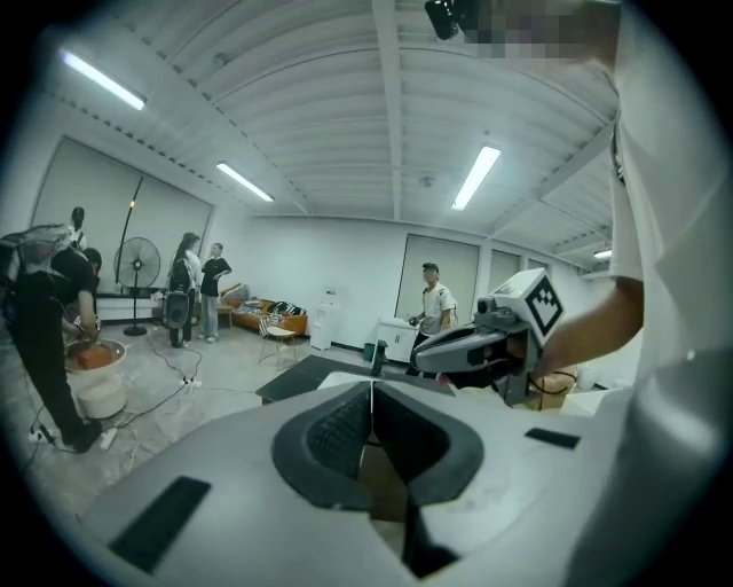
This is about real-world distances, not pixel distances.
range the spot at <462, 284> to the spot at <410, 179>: 2.31 m
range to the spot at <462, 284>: 3.38 m
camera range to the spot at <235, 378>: 1.57 m
